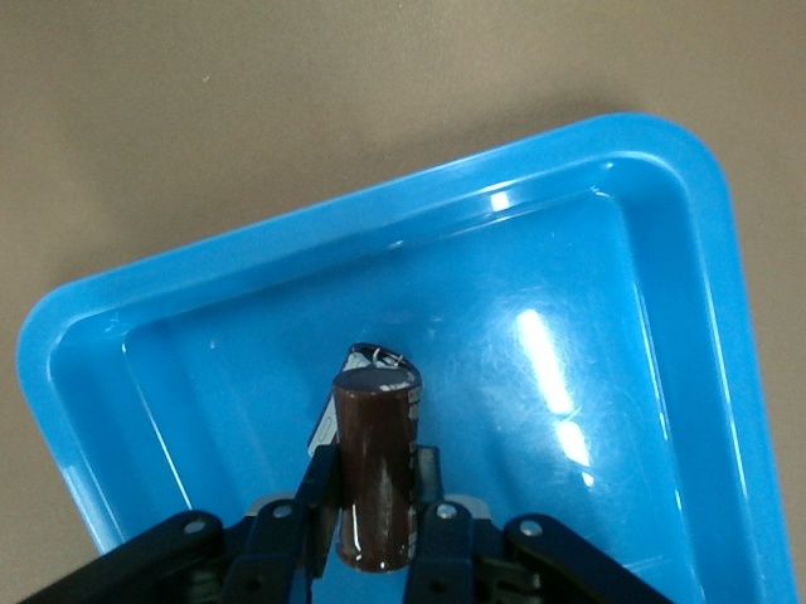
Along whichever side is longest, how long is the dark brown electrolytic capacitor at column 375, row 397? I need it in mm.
Roughly 63 mm at its longest.
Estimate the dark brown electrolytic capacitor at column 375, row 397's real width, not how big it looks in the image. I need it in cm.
2.1 cm
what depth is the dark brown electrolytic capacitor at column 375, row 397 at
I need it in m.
About 0.142 m.
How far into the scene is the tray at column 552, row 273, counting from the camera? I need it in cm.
The camera is 19.2 cm from the tray at column 552, row 273.
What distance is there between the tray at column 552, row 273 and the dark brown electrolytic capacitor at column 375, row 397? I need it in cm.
About 9.2 cm, straight-line.
